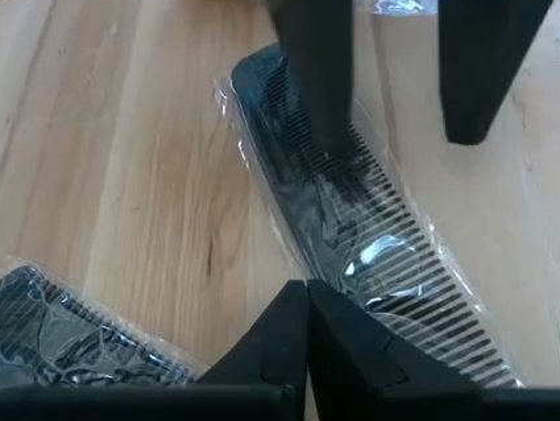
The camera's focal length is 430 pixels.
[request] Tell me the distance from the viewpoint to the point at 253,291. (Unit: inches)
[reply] The camera is 4.4 inches from the point at 253,291.
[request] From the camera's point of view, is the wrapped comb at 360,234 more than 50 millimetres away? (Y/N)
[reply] Y.
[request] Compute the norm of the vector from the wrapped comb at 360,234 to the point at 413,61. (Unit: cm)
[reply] Somewhere around 7.1 centimetres.
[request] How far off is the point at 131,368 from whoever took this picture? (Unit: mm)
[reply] Depth: 102 millimetres.
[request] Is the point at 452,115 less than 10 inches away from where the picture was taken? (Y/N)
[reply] Y.
